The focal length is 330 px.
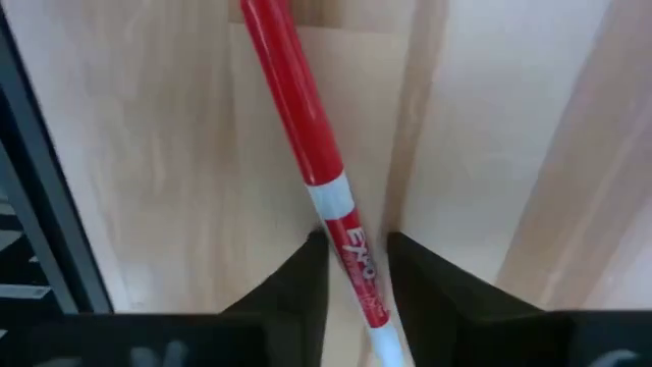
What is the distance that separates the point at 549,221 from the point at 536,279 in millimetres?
23

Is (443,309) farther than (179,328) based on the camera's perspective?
Yes

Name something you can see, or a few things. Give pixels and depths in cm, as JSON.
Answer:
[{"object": "red marker", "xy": [306, 133], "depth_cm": 7.8}]

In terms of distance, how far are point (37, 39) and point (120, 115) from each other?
0.02 metres

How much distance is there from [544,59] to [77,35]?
107 millimetres

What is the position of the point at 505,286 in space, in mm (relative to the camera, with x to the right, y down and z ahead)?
(58, 33, 106)

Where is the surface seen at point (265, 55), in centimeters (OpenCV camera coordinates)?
(-1.3, -2.8, 7.1)

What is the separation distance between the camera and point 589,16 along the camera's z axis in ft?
0.23

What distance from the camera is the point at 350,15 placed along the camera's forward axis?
0.07 m

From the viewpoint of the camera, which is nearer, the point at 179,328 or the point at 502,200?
the point at 179,328

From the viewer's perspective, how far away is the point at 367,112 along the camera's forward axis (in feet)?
0.26

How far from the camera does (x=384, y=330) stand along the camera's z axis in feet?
0.37

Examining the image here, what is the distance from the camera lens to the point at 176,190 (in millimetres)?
98

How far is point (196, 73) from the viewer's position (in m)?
0.08

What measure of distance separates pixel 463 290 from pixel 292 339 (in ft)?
0.12

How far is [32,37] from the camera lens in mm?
77

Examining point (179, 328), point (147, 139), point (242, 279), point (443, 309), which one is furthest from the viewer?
point (242, 279)

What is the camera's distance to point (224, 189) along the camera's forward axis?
0.317 ft
